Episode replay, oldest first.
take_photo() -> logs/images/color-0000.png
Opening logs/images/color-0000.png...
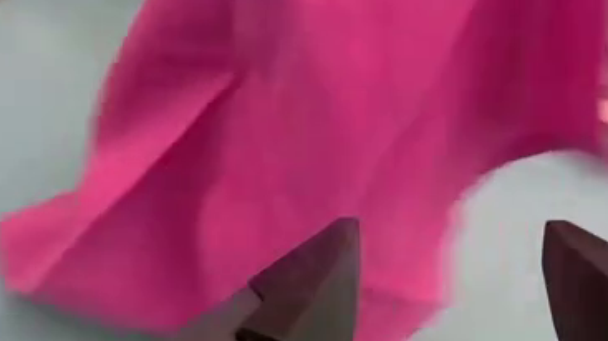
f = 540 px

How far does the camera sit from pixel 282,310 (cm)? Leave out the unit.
6.9

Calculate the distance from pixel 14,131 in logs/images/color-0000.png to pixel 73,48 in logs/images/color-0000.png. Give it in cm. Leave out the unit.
9.2

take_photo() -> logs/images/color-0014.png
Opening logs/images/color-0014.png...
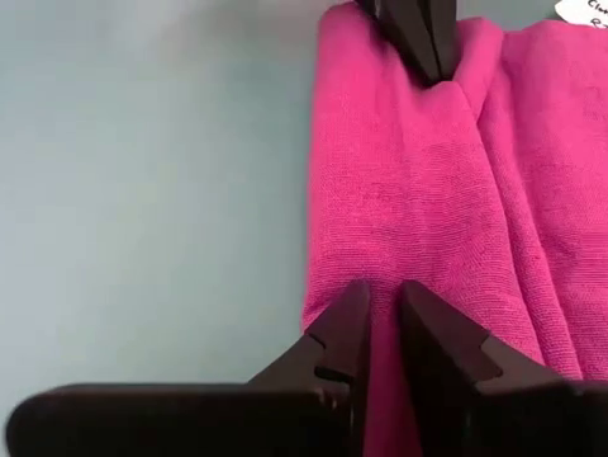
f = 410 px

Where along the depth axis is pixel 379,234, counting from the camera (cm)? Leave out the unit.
11.0

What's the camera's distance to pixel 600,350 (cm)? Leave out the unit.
10.0

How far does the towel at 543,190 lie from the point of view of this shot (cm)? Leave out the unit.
12.0

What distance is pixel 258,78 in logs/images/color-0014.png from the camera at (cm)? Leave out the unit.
16.6

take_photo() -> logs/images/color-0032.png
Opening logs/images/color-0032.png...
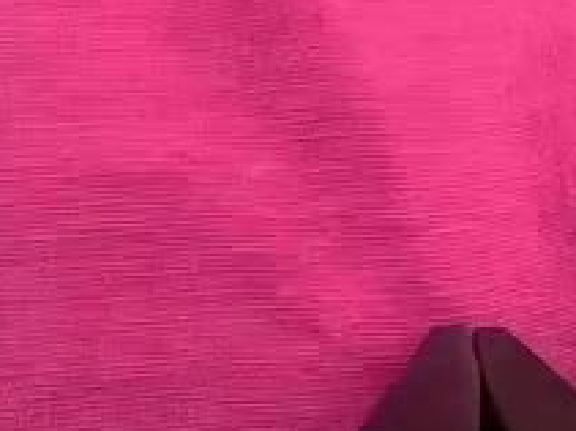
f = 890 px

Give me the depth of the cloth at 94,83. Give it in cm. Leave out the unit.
10.9

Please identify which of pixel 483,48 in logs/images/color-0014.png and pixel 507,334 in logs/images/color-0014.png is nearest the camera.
pixel 507,334 in logs/images/color-0014.png

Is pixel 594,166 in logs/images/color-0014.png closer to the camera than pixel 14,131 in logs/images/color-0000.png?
yes

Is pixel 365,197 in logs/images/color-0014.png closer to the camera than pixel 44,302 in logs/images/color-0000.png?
yes

